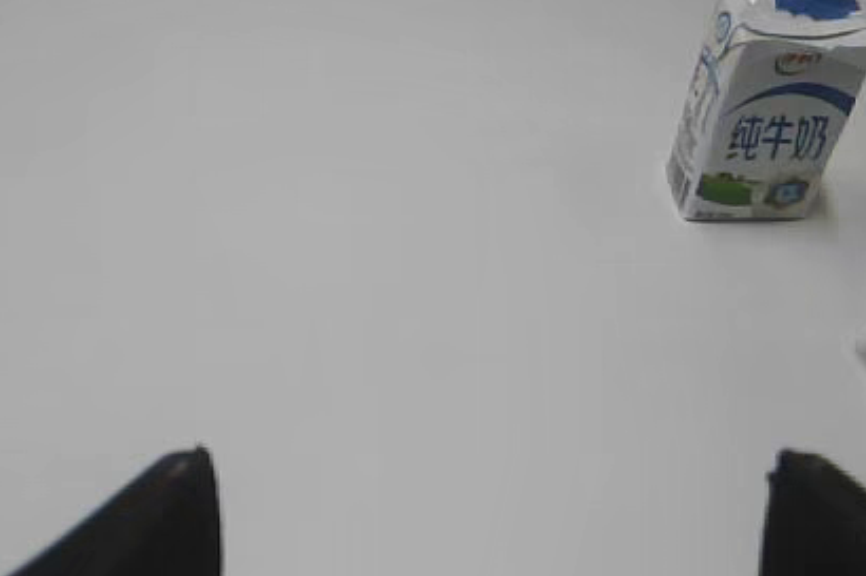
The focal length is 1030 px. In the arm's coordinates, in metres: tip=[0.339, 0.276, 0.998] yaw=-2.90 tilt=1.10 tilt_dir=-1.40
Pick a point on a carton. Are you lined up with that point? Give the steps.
Carton: pixel (784, 62)
Going straight down, the gripper lands: below the image
Gap right in the image ≈ 0.154 m
Gap up in the image ≈ 0.313 m
Image right, in the arm's axes = (cos(yaw), sin(yaw)) = (cos(-2.90), sin(-2.90)) = (-0.971, -0.239)
Image up, in the arm's axes = (-sin(yaw), cos(yaw)) = (0.239, -0.971)
Move = gap right × image right + gap up × image up = 0.154 × (-0.971, -0.239) + 0.313 × (0.239, -0.971) = (-0.075, -0.341) m
New position = tip + move = (0.339, 0.276) + (-0.075, -0.341) = (0.264, -0.065) m
Distance to move = √((-0.075)² + (-0.341)²) = 0.349 m
Lined up (within 0.02 m)? 0.349 ≥ 0.02, so no
